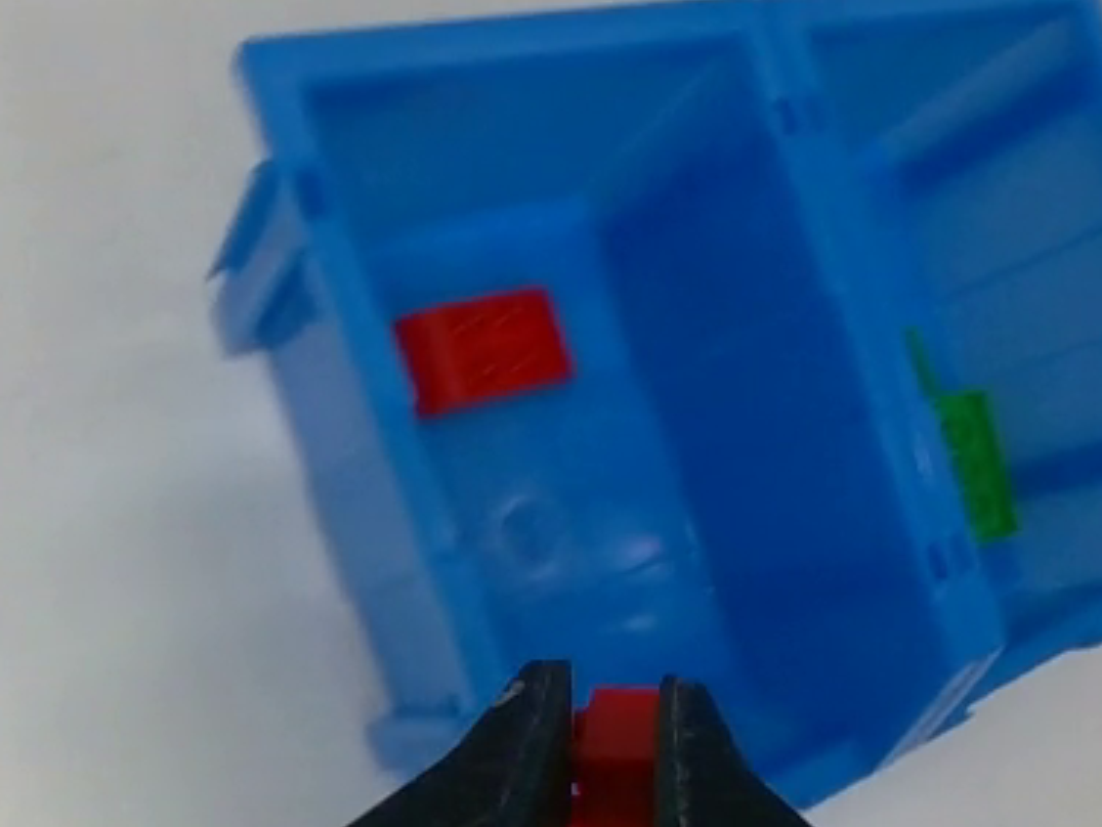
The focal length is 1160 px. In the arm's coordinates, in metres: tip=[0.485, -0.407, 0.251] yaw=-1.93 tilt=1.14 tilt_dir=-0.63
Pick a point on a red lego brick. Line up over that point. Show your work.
Red lego brick: pixel (493, 347)
Spot straight below the gripper: (612, 699)
Offset right in the image ≈ 0.060 m, ignoring height (the point only appears left of the landing spot because of the viewpoint)
Offset up in the image ≈ 0.128 m
Image right, in the arm's axes = (cos(yaw), sin(yaw)) = (cos(-1.93), sin(-1.93)) = (-0.352, -0.936)
Image up, in the arm's axes = (-sin(yaw), cos(yaw)) = (0.936, -0.352)
Move = offset right × image right + offset up × image up = 0.060 × (-0.352, -0.936) + 0.128 × (0.936, -0.352) = (0.099, -0.101) m
Goal = tip + move = (0.485, -0.407) + (0.099, -0.101) = (0.584, -0.508) m
Distance to move = √(0.099² + (-0.101)²) = 0.141 m
Lined up already (within 0.02 m)? 0.141 ≥ 0.02, so no
